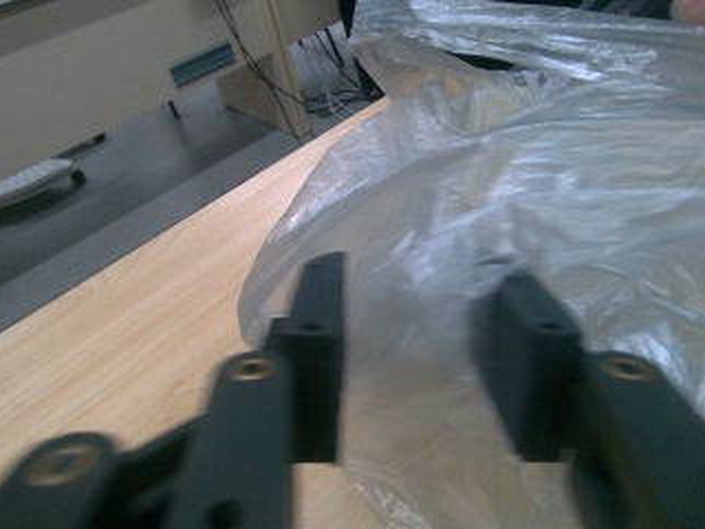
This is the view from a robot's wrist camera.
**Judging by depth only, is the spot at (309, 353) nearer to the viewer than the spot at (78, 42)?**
Yes.

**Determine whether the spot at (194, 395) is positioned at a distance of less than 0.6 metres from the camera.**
Yes.

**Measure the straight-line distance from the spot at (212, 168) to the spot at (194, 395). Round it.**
Approx. 1.52 metres.

